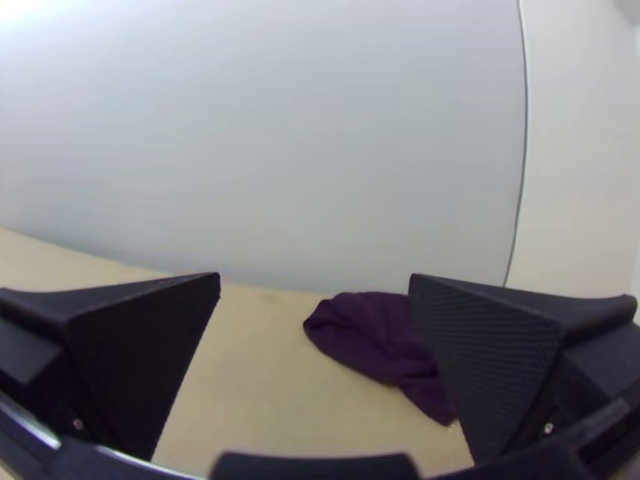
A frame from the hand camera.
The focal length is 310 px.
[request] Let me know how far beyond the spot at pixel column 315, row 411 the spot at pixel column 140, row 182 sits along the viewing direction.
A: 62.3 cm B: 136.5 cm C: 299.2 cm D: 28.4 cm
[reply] D
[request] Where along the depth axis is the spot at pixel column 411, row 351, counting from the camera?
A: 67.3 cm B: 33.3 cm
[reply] B
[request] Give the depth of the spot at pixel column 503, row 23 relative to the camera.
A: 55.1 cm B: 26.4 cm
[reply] A
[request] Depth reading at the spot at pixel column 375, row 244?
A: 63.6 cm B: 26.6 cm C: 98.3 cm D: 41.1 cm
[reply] A
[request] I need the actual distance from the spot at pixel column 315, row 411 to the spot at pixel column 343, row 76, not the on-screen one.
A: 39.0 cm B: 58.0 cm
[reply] B
